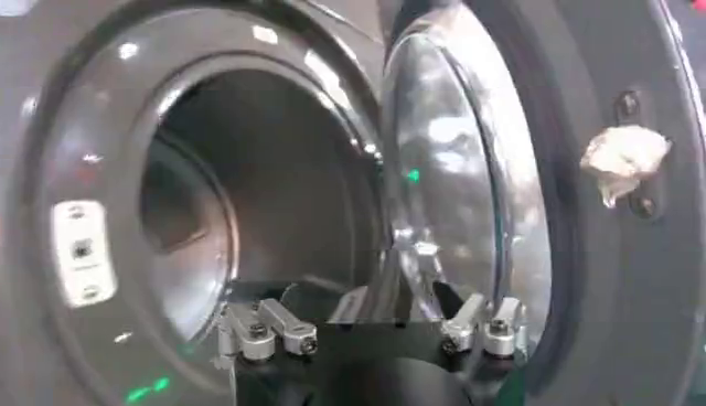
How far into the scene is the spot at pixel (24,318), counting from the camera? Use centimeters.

Its depth is about 25.0 centimeters.

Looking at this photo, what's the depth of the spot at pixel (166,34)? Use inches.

Looks like 14.5 inches.

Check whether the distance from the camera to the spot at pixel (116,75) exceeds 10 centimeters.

Yep.

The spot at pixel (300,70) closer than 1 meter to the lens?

Yep.

